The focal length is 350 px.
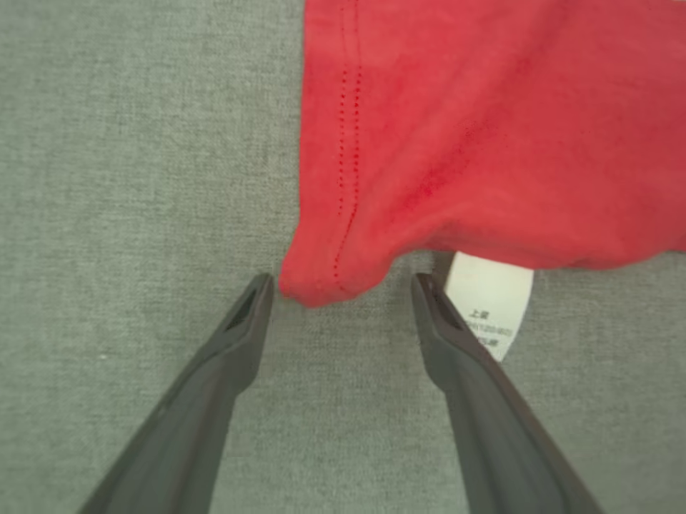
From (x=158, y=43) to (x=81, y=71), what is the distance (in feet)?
0.082

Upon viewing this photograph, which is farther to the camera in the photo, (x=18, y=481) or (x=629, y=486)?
(x=629, y=486)

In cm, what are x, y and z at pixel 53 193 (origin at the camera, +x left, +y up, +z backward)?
(8.4, 1.9, -9.7)

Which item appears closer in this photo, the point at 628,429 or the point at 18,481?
the point at 18,481

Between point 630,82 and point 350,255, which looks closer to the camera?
point 350,255

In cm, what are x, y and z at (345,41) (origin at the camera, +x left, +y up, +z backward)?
(-0.1, 7.0, -10.9)

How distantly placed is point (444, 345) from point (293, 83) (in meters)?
0.090

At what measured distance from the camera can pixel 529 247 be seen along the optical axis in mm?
102

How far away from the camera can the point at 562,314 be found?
113 mm

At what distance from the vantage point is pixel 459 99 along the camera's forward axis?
0.106 metres

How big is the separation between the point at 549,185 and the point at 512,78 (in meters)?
0.038

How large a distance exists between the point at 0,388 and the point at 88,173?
6.5cm

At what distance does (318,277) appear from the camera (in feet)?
0.316

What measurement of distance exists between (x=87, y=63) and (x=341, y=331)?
11.5 cm

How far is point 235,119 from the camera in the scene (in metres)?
0.106

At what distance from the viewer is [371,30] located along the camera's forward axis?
0.112 meters

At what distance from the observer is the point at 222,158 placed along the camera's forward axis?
0.341 ft

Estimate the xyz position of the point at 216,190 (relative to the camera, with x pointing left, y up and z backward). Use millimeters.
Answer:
(38, 20, -103)

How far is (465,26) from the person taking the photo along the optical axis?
0.114m

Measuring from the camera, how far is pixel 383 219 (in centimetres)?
9.8

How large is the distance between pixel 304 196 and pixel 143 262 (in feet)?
0.164
